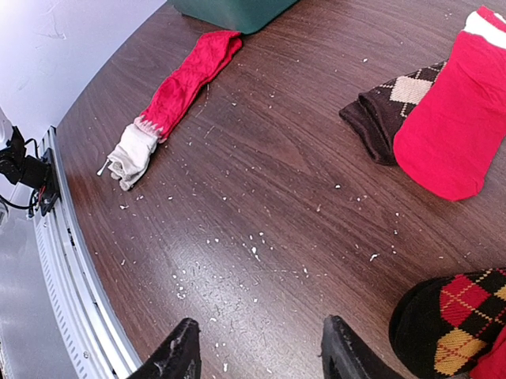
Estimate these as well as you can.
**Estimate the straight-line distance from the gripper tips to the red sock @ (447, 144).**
It's 19.5 centimeters.

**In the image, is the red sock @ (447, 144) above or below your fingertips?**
In the image, the red sock @ (447, 144) is above the fingertips.

